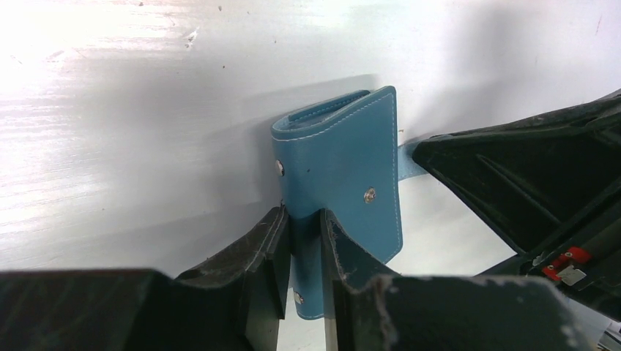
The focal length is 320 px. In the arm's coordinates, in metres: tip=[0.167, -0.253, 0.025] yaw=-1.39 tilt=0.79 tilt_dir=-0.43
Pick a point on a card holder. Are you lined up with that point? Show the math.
Card holder: pixel (340, 161)
Going straight down, the gripper lands at: (304, 214)
Error right in the image ≈ 0.013 m
Error up in the image ≈ 0.026 m
Image right, in the arm's axes = (cos(yaw), sin(yaw)) = (cos(-1.39), sin(-1.39)) = (0.180, -0.984)
Image up, in the arm's axes = (-sin(yaw), cos(yaw)) = (0.984, 0.180)
Move = error right × image right + error up × image up = 0.013 × (0.180, -0.984) + 0.026 × (0.984, 0.180) = (0.028, -0.008) m
New position = tip + move = (0.167, -0.253) + (0.028, -0.008) = (0.195, -0.261) m
Length of the move = √(0.028² + (-0.008)²) = 0.029 m
Lined up (within 0.02 m)? 0.029 ≥ 0.02, so no
